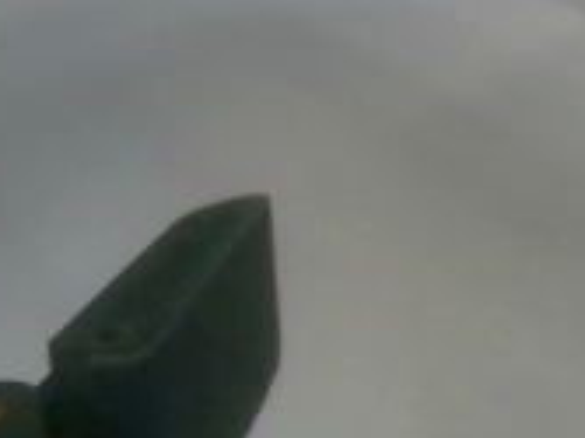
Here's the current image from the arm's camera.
How far apart are the surface at (x=190, y=145) and the surface at (x=390, y=397) in real space, point to point?
(A) 11.3 inches
(B) 24.1 inches
(C) 51.1 inches
(D) 5.3 inches
D
camera-to-surface at (x=464, y=106) minus camera-to-surface at (x=453, y=229)?
(A) 1.1 inches
(B) 1.7 inches
B
Which has the lower depth value, the surface at (x=527, y=264) or the surface at (x=190, y=145)?
(A) the surface at (x=527, y=264)
(B) the surface at (x=190, y=145)
A
How far is the surface at (x=453, y=152) from where the picture was taken?
(A) 10.1 inches
(B) 1.1 inches
(C) 4.9 inches
(D) 2.4 inches
A
Could you work out the distance between the surface at (x=453, y=152) and the surface at (x=331, y=106)?
(A) 4.2 inches
(B) 2.2 inches
B
Depth reading at the surface at (x=331, y=106)?
(A) 22.3 inches
(B) 3.0 inches
(C) 11.5 inches
(D) 5.9 inches
C
